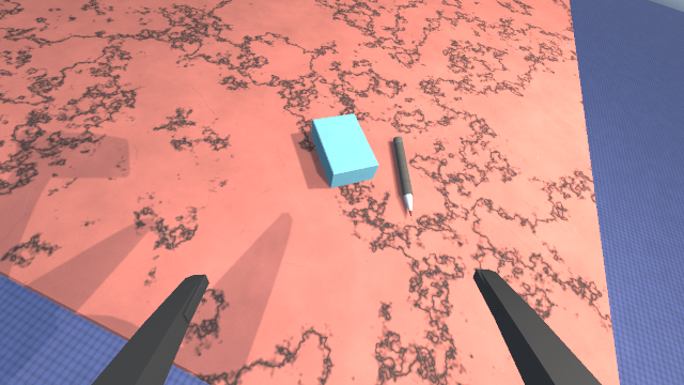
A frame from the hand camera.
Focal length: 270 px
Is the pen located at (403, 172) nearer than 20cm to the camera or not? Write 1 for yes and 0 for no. 0
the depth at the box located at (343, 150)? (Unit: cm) 25.8
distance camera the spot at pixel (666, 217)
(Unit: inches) 56.1
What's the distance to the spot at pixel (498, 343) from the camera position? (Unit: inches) 8.4
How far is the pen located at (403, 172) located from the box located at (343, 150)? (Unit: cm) 6.8
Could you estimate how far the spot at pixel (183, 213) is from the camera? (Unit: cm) 23.1
